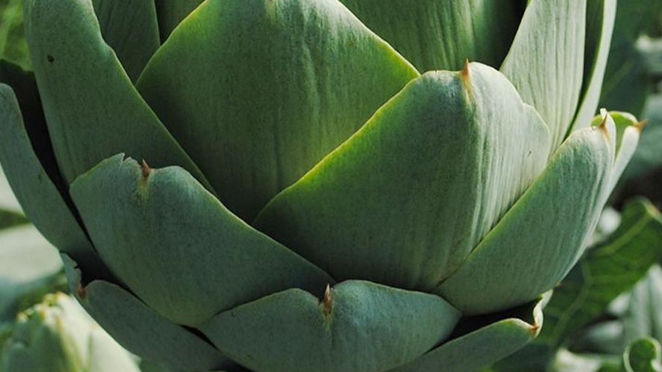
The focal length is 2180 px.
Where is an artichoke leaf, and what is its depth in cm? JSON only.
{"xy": [415, 183], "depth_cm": 33.7}
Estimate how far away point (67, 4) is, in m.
0.34
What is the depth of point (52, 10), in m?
0.34
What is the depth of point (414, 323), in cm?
34.7
